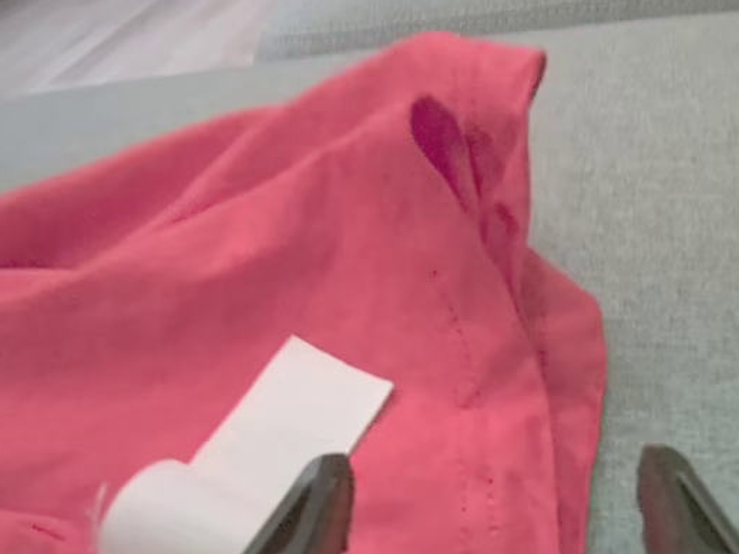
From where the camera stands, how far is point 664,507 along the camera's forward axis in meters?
0.083

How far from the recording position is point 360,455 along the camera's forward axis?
0.421ft

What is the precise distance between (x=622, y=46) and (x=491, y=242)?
0.176 meters

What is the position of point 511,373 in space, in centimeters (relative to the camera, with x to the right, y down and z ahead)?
(2.6, 1.7, 12.6)

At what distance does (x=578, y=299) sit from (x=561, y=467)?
0.038 m

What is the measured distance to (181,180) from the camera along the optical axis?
0.189 metres

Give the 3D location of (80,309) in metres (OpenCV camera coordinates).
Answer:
(-0.059, 0.008, 0.158)

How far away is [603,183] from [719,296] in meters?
0.056

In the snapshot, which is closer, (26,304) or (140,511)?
(140,511)

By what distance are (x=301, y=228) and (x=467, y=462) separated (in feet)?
0.204

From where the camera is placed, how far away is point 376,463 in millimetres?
125

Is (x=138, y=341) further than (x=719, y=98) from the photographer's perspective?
No

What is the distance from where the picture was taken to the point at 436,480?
0.117 metres

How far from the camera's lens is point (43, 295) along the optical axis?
16.0 cm

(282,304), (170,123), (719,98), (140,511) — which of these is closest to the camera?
(140,511)

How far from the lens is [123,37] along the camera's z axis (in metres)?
1.984

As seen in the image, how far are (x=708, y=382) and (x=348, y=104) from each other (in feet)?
0.313

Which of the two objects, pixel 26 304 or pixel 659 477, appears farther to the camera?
pixel 26 304

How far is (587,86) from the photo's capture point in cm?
24.5

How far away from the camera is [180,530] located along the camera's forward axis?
0.378 ft

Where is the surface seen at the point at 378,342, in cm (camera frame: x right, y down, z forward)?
(0.2, 1.3, 14.2)

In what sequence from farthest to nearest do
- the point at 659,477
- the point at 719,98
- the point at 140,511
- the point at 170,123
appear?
the point at 170,123, the point at 719,98, the point at 140,511, the point at 659,477

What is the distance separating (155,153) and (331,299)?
0.225ft
